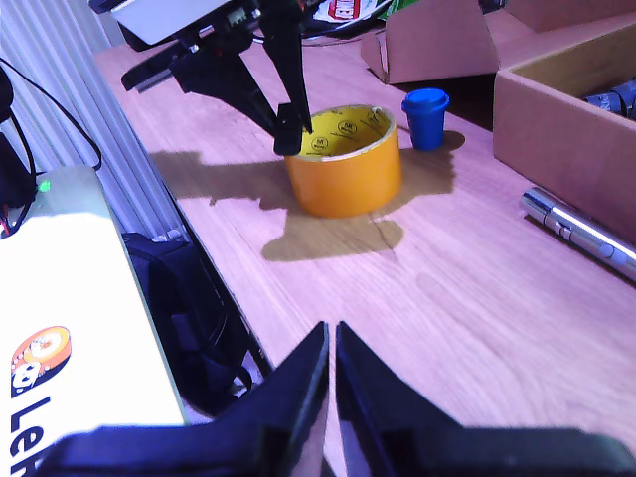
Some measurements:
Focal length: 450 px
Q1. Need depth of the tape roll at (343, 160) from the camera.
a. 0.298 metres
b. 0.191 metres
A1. a. 0.298 metres

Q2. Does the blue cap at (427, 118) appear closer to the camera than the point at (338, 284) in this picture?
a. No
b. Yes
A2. a. No

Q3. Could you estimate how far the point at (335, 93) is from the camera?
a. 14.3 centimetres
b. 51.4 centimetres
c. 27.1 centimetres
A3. b. 51.4 centimetres

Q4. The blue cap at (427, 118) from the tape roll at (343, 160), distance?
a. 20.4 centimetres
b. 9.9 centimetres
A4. b. 9.9 centimetres

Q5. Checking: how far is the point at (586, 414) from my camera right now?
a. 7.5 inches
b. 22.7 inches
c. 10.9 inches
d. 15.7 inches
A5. a. 7.5 inches

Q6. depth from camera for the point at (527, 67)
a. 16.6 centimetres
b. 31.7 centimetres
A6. b. 31.7 centimetres

